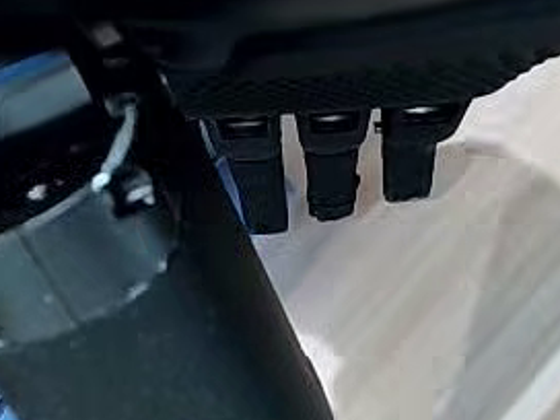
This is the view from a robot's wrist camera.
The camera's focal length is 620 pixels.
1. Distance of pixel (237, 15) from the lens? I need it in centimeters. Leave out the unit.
6
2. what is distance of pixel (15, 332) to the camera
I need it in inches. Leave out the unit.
2
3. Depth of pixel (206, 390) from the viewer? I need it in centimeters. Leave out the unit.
6
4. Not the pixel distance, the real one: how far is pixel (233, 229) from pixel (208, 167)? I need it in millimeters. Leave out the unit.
8
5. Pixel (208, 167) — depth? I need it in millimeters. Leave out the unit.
73
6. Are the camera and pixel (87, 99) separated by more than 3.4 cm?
Yep
